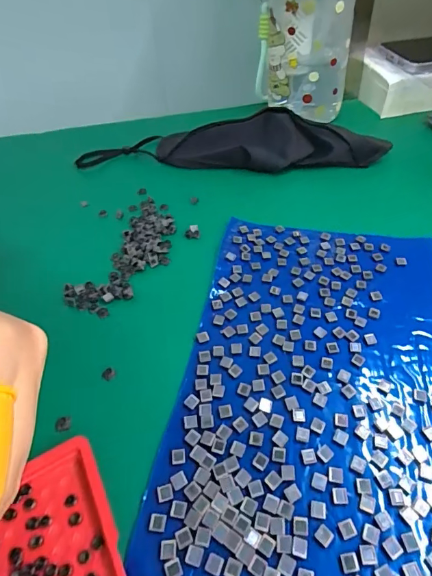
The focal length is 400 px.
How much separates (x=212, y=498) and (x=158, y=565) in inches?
1.20

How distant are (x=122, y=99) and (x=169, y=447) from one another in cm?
64.6

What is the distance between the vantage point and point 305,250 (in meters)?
0.284

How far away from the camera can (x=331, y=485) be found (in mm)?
186

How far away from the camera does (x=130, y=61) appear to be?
596 mm

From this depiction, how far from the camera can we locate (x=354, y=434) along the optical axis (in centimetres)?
19.9

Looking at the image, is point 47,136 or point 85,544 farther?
point 47,136

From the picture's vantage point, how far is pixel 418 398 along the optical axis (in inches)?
8.16

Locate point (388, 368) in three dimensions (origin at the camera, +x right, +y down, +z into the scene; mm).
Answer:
(95, 43, 220)

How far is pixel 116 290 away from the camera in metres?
0.268

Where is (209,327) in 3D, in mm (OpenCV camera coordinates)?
(-3, 22, 247)

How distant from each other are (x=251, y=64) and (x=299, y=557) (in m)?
0.563

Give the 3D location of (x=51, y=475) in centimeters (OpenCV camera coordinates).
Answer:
(-7.3, 8.3, 19.8)

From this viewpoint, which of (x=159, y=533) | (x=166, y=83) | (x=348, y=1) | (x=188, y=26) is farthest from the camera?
(x=166, y=83)

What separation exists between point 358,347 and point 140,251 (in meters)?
0.158

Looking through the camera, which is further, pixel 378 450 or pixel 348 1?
pixel 348 1

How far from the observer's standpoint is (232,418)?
0.685ft

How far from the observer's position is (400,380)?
0.704 ft

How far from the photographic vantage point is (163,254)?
29.0cm

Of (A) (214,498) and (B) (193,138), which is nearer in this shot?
(A) (214,498)

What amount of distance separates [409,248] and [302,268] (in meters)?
0.082

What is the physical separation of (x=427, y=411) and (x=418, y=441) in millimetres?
16

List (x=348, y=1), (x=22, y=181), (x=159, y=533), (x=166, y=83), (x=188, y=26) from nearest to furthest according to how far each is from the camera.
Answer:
(x=159, y=533)
(x=348, y=1)
(x=22, y=181)
(x=188, y=26)
(x=166, y=83)
